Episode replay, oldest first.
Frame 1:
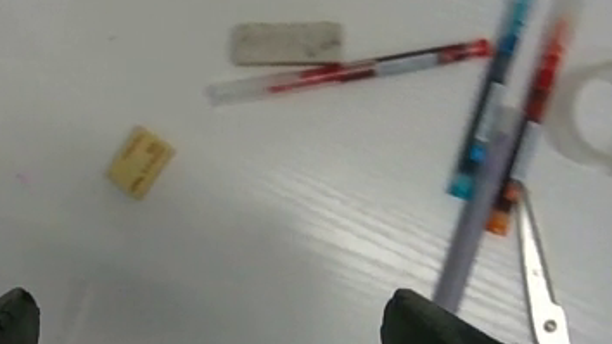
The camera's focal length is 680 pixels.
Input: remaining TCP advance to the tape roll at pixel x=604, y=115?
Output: About 17.3 cm along the axis.
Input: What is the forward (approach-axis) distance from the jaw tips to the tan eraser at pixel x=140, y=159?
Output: The tan eraser at pixel x=140, y=159 is 16.4 cm ahead.
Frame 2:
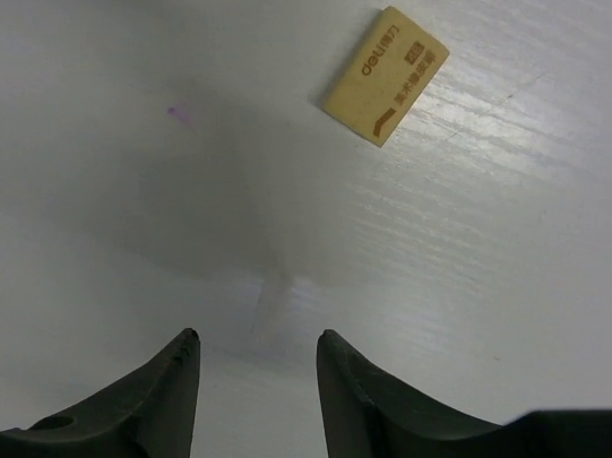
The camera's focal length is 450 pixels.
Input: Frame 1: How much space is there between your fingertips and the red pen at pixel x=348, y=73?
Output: It's 22.5 cm.
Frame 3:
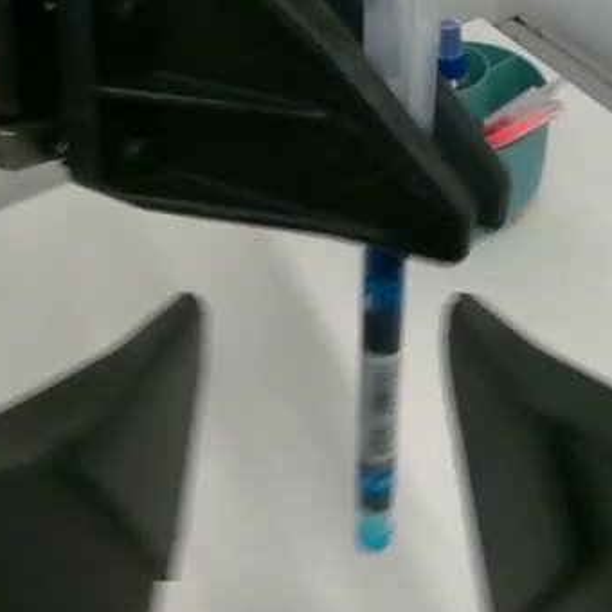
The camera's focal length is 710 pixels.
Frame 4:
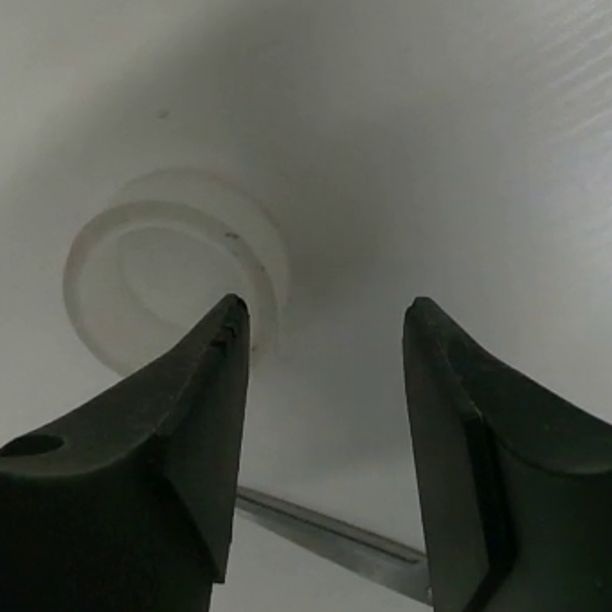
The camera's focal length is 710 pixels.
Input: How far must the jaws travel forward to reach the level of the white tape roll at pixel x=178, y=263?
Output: 2.4 cm forward.
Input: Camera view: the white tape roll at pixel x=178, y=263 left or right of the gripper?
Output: Pretty sure it's left.
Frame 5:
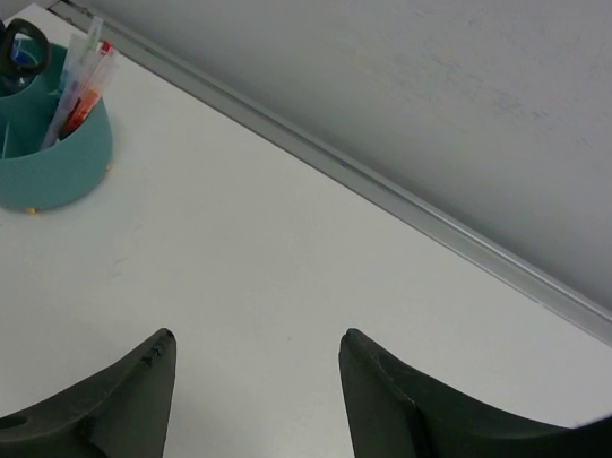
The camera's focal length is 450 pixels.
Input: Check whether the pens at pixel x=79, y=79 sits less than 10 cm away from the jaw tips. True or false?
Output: false
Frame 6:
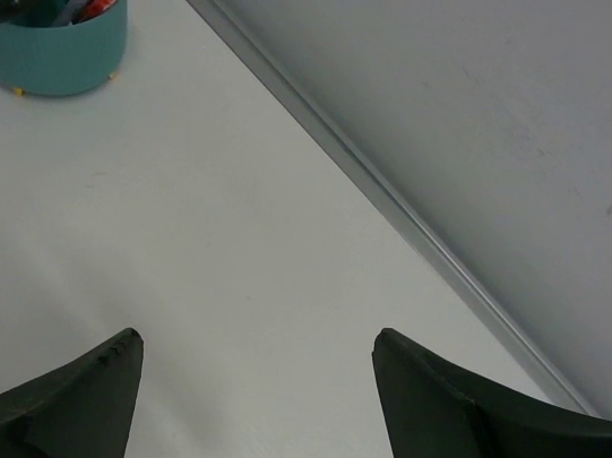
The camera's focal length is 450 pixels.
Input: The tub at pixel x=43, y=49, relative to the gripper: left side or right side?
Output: Pretty sure it's left.
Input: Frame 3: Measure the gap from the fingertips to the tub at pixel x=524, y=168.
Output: About 38.4 cm straight-line.
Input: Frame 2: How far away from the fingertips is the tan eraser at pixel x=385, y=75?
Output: Close to 9.1 cm.
